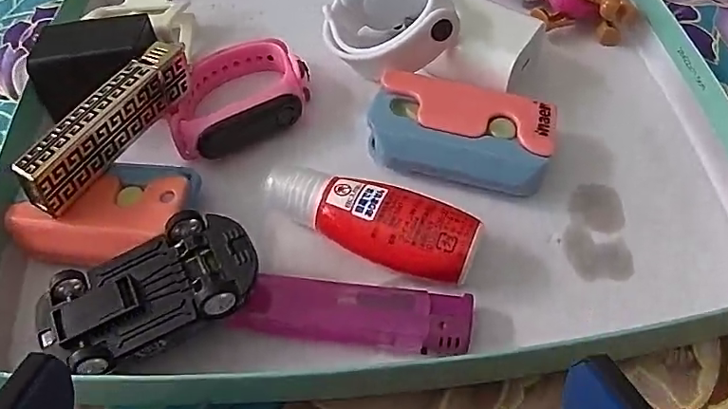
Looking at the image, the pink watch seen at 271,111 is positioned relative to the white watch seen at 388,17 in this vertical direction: down.
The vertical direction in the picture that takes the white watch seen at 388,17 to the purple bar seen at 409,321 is down.
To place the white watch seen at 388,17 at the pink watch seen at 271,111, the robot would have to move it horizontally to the left in the image.
